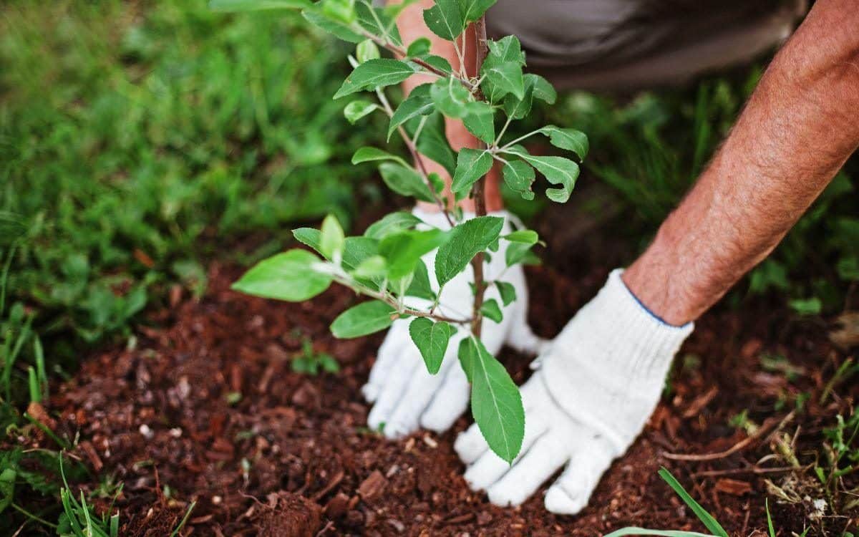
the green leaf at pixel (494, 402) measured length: 3.7in
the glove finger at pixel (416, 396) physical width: 1.0in
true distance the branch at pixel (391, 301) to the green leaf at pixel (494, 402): 4.4in
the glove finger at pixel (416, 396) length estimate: 3.8in
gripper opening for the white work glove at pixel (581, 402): 4.3in
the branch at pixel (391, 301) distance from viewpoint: 25.1in
